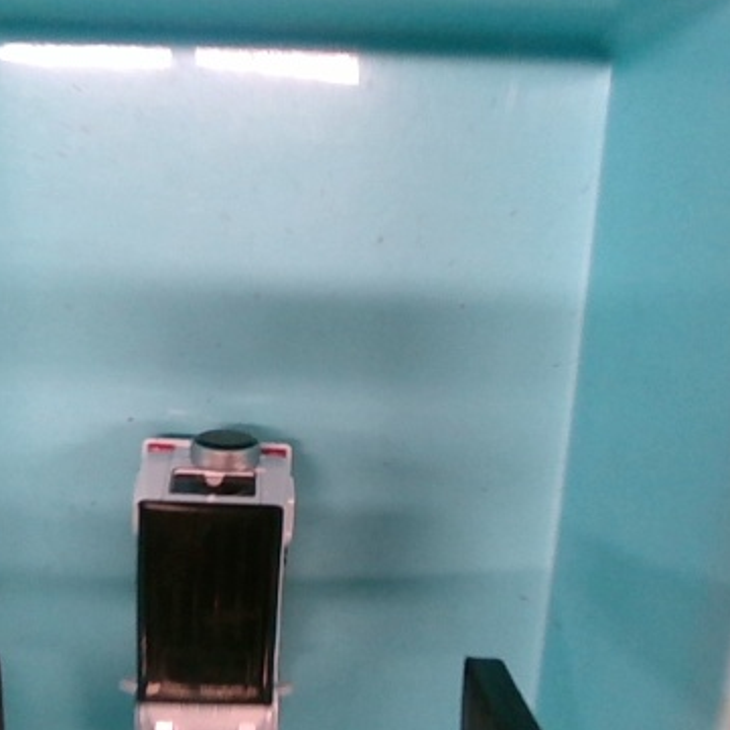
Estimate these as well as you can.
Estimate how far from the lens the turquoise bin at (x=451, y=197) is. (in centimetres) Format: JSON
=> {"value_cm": 26.0}
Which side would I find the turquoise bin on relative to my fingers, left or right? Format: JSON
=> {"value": "right"}
